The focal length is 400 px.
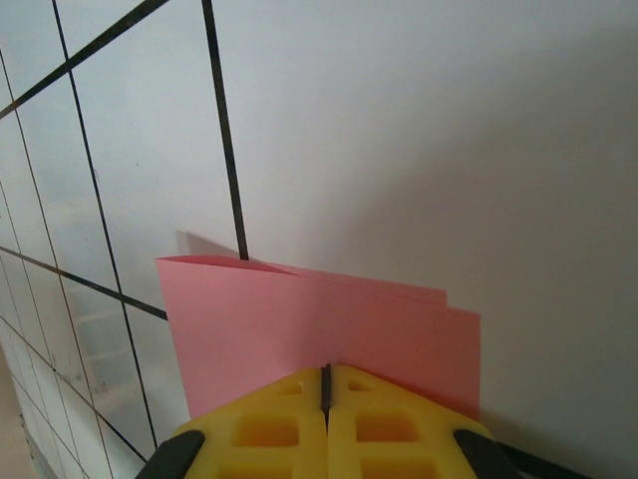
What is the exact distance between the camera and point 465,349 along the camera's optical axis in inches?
2.73

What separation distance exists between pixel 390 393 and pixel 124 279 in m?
0.14

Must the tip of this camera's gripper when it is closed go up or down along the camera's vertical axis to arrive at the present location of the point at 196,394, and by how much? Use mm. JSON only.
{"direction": "down", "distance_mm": 21}

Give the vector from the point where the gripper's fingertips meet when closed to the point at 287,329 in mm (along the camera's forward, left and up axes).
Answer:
(7, 10, 13)

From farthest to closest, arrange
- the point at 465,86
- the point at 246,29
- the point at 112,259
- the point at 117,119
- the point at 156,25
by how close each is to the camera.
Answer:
the point at 112,259 > the point at 117,119 > the point at 156,25 > the point at 246,29 > the point at 465,86

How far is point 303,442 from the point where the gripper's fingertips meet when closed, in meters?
0.03

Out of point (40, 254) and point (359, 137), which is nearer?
point (359, 137)

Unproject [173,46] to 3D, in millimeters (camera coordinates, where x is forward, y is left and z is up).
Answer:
(106, 39, 54)

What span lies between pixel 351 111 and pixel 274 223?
3.4 cm

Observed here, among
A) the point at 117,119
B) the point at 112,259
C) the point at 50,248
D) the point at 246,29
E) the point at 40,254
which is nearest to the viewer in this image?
the point at 246,29

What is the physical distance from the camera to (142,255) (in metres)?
0.15

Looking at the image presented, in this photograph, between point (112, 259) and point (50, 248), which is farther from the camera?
point (50, 248)

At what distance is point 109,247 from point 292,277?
4.77 inches

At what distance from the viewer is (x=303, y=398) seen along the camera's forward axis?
7.4cm

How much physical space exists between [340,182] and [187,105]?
0.185 ft

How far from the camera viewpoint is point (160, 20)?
0.11 metres

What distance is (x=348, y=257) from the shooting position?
0.271 ft

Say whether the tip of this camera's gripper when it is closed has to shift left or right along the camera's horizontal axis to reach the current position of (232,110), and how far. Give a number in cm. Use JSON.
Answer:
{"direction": "left", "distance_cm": 2.3}

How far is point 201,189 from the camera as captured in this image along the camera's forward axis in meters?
0.11

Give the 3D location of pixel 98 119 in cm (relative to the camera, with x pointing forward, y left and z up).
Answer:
(15.1, 8.5, 4.8)

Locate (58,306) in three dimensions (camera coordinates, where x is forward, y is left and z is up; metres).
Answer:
(0.270, 0.181, -0.044)

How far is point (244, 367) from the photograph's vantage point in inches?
4.61

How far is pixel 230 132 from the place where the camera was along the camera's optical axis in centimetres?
9.8

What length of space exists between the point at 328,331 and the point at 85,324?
20.3 cm

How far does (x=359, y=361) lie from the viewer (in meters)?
0.09

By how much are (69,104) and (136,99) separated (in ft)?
0.21
